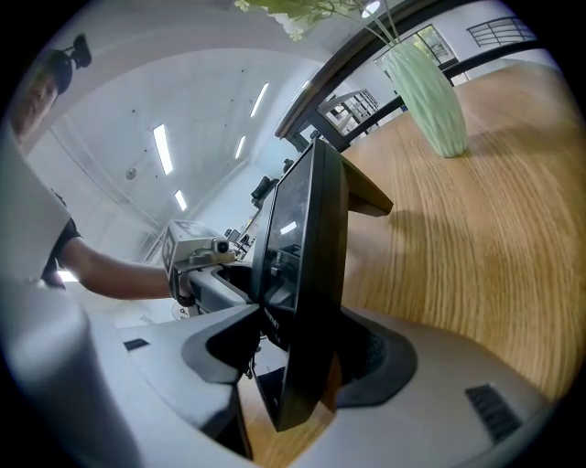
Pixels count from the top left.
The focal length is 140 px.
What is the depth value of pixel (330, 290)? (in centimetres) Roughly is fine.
Approximately 8cm.
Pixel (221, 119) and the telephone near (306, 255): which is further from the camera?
Pixel (221, 119).
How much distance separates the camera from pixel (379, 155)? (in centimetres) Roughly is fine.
Approximately 23cm.
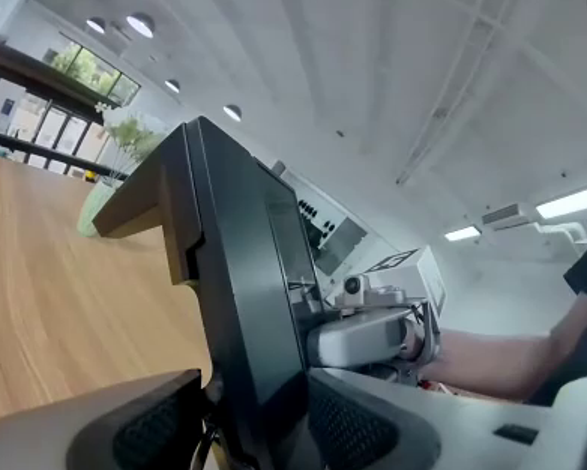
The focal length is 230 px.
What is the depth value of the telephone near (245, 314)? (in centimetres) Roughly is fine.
Approximately 9cm.
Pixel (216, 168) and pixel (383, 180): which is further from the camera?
Pixel (383, 180).
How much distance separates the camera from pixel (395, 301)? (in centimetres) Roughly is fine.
Approximately 20cm.
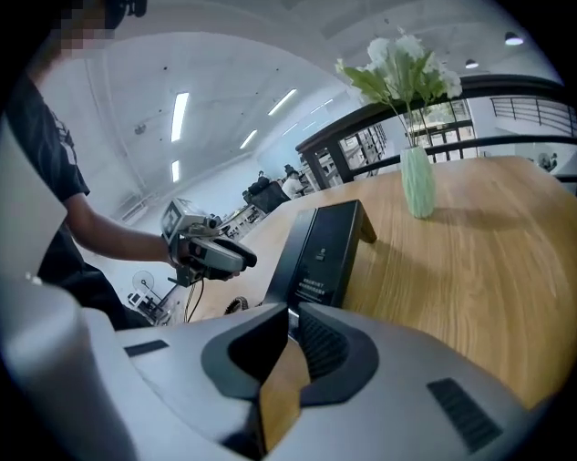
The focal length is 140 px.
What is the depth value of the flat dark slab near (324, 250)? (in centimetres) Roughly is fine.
Approximately 17cm.
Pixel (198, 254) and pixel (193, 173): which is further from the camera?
Pixel (193, 173).
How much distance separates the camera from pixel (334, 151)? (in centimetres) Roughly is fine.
Approximately 58cm.
